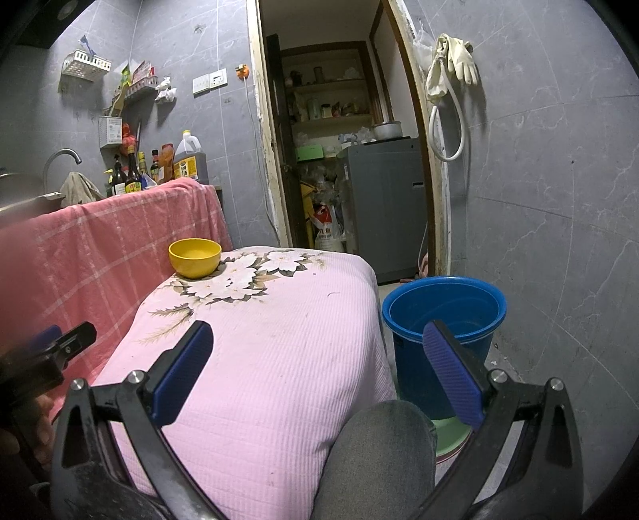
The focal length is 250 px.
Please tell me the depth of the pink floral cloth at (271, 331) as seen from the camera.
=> 0.331 meters.
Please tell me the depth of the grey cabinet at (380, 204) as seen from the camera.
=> 1.331 meters.
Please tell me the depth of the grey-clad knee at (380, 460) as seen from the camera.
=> 0.150 meters.
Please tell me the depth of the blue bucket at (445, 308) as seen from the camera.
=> 0.557 meters.
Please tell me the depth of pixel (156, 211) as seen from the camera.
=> 0.529 meters.
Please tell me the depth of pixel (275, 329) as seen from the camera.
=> 0.334 meters.
